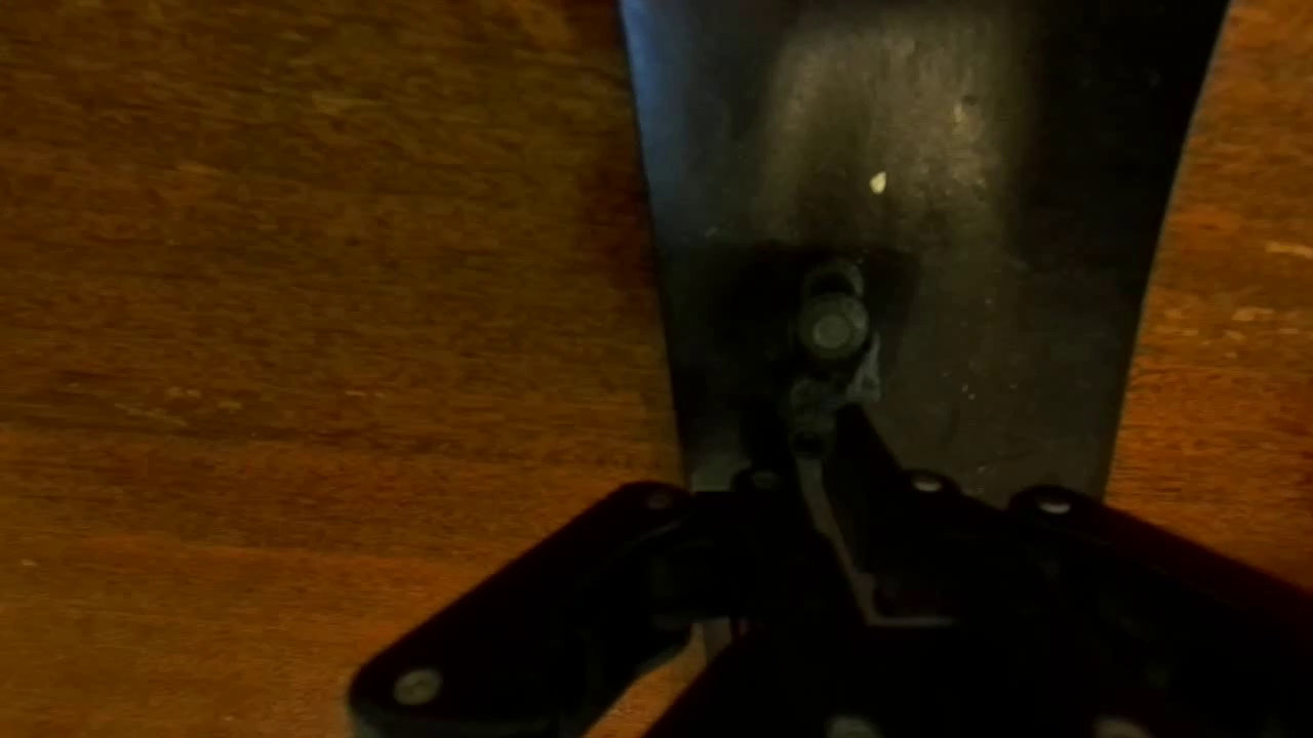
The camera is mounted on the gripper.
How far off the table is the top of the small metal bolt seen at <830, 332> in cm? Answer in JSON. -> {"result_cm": 2.7}
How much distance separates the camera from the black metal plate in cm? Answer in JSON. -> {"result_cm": 15.0}
